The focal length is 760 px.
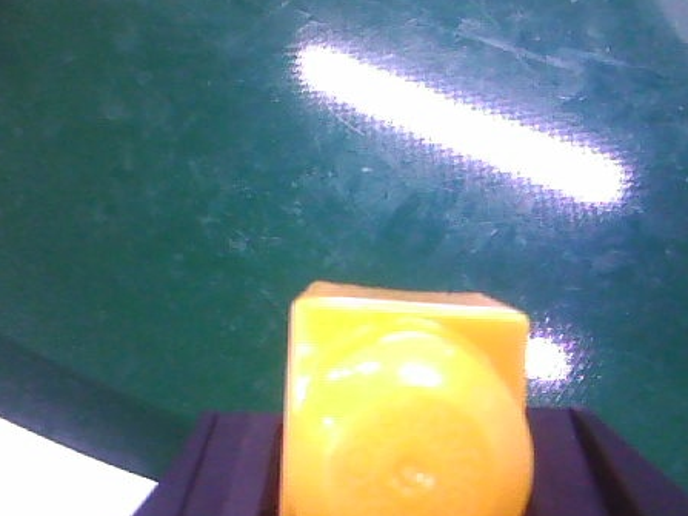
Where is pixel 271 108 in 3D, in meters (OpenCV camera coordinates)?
(-0.037, -0.078, 0.402)

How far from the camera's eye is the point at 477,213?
1.226 feet

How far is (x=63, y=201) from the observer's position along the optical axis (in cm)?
37.6

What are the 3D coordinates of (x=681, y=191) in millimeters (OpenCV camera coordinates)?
(169, -33, 377)

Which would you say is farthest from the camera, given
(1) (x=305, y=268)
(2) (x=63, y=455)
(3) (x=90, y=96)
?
(3) (x=90, y=96)

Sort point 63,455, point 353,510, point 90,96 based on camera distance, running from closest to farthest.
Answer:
point 353,510
point 63,455
point 90,96

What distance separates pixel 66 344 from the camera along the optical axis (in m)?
0.347

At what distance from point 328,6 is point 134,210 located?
16.2 cm

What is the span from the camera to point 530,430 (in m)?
0.105

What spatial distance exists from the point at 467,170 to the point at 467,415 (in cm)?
30.8

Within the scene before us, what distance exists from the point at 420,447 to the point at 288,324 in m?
0.267

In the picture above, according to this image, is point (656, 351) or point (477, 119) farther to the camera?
point (477, 119)

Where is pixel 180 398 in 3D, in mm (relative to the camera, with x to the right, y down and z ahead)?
(-70, 61, 336)

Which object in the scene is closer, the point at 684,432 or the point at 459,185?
the point at 684,432

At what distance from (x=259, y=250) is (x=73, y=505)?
0.133 meters

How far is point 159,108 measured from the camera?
1.314ft

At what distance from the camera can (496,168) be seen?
0.385 m

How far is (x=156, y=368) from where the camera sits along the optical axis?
0.342m

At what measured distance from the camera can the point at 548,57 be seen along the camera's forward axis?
41.6 centimetres

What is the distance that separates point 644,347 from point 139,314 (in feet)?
0.750

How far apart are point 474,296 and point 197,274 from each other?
0.842ft

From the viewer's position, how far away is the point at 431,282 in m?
0.358

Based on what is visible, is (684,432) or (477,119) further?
(477,119)
